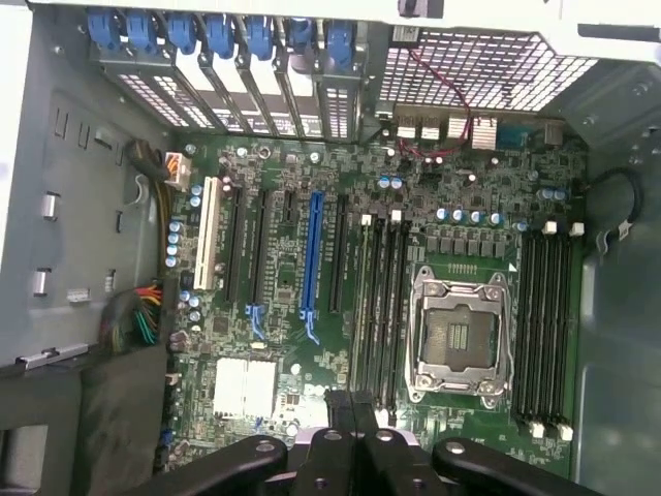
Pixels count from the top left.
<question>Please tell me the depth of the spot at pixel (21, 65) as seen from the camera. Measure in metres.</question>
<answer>Somewhere near 0.182 m.</answer>
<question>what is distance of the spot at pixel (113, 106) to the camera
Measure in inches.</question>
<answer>The spot at pixel (113, 106) sits about 9.7 in away.</answer>
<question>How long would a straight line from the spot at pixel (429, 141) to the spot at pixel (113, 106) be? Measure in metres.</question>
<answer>Close to 0.219 m.</answer>
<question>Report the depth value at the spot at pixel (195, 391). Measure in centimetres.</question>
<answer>31.5 cm from the camera.</answer>
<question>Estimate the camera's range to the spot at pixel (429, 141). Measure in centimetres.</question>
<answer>Approximately 31.1 cm.</answer>
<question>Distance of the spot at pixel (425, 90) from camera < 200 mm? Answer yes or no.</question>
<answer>no</answer>
